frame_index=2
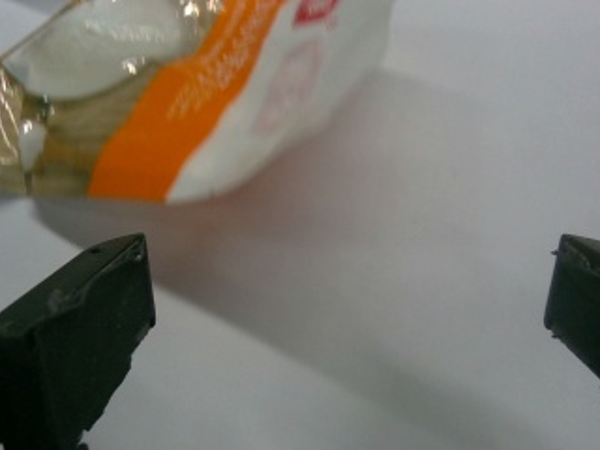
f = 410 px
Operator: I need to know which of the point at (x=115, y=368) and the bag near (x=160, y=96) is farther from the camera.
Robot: bag near (x=160, y=96)
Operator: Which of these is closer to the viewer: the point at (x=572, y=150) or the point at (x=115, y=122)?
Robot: point at (x=115, y=122)
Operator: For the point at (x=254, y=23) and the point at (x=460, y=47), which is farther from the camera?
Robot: point at (x=460, y=47)
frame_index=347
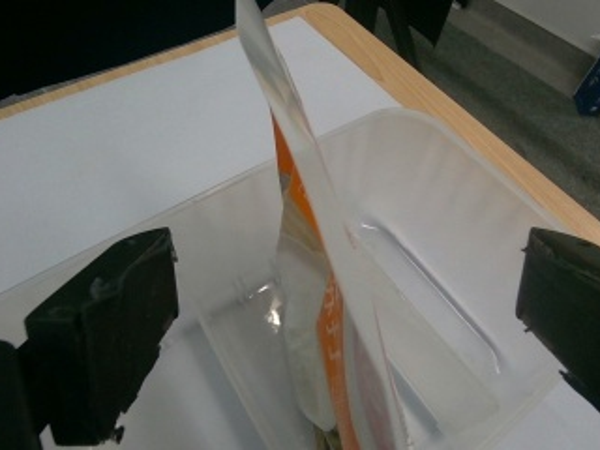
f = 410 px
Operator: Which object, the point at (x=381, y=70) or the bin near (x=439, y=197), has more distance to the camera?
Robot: point at (x=381, y=70)
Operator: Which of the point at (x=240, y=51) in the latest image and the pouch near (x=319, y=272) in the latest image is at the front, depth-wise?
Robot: pouch near (x=319, y=272) in the latest image
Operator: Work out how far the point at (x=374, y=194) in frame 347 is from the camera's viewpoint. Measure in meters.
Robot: 0.258
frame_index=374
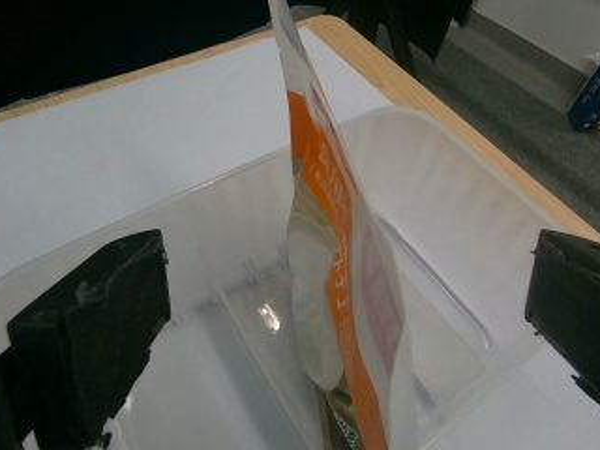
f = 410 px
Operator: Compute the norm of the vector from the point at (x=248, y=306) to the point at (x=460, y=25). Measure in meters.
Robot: 1.729
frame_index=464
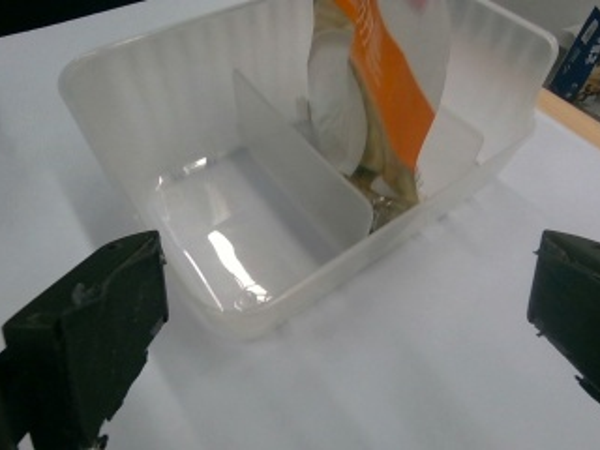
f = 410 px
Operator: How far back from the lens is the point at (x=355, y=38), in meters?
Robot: 0.188
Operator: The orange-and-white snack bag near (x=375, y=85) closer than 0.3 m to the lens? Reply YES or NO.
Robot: YES.
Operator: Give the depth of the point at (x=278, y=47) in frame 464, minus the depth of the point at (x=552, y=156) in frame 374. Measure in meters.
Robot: -0.961
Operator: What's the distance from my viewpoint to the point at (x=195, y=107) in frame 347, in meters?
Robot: 0.335
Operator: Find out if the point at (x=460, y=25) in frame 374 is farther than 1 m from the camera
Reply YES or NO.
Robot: YES.
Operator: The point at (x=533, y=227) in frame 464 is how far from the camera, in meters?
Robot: 0.255
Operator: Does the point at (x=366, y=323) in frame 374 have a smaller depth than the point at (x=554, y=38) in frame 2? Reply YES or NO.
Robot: YES.
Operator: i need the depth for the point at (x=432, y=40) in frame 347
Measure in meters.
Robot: 1.199
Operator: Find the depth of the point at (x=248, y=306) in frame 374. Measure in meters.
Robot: 0.253
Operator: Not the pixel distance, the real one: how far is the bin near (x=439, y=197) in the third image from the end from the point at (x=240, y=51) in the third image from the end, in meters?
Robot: 0.249
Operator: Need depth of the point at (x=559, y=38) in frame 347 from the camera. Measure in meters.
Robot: 1.322
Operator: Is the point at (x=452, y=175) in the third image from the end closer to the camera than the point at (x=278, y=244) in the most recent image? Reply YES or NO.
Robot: YES.
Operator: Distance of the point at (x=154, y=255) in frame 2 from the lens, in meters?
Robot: 0.167
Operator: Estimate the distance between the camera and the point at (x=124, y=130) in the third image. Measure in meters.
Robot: 0.339
